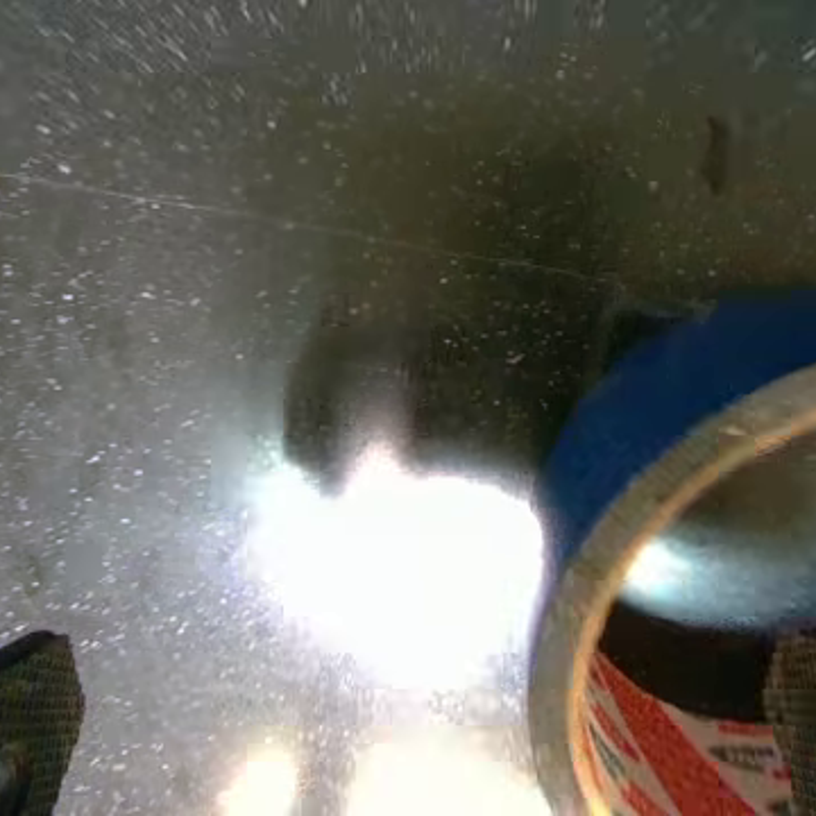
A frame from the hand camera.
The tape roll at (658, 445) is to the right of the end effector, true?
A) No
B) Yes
B) Yes

